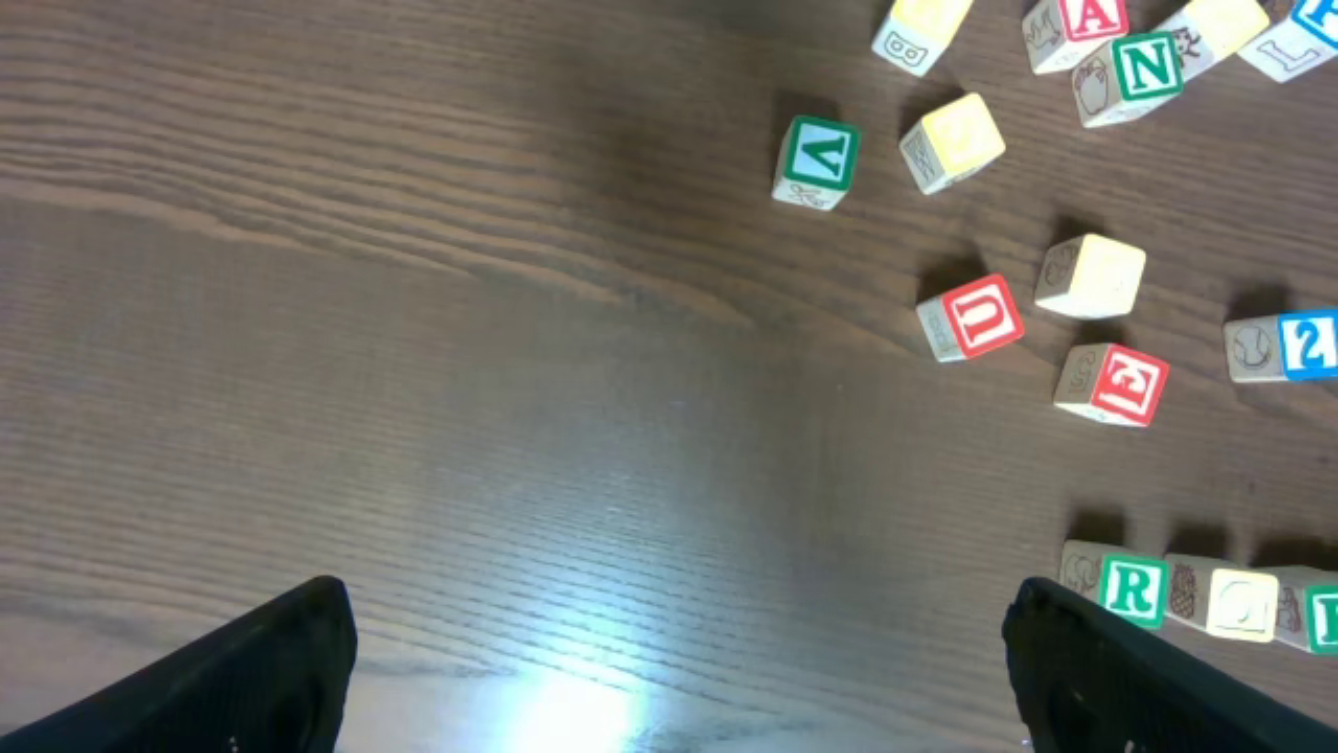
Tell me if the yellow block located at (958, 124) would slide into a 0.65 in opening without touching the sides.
No.

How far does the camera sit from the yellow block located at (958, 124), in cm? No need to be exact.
30 cm.

